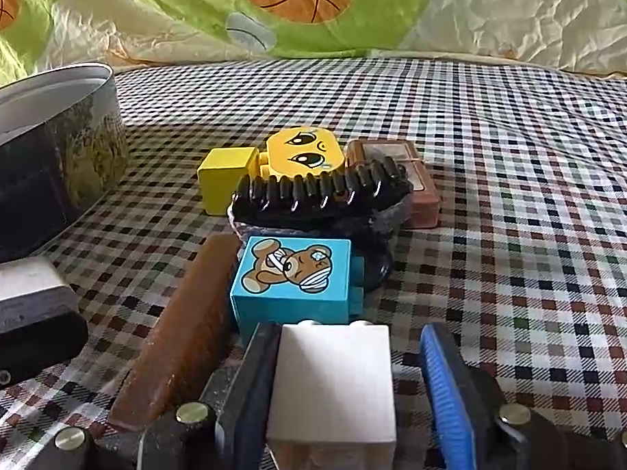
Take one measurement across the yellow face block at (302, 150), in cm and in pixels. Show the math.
Physical span ≈ 4.0 cm
Endpoints: (262, 155), (339, 147)
Apparent span = √((339 - 262)² + (155 - 147)²) = 77 px
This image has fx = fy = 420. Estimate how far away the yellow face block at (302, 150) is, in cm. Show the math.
Distance = focal length × physical span / apparent span = 420 × 4.0 / 77 = 21.8 cm
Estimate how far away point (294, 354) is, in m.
0.11
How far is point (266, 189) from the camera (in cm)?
16.4
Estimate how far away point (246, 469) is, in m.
0.07
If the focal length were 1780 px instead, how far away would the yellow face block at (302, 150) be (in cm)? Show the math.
Distance = focal length × physical span / apparent span = 1780 × 4.0 / 77 = 92.5 cm
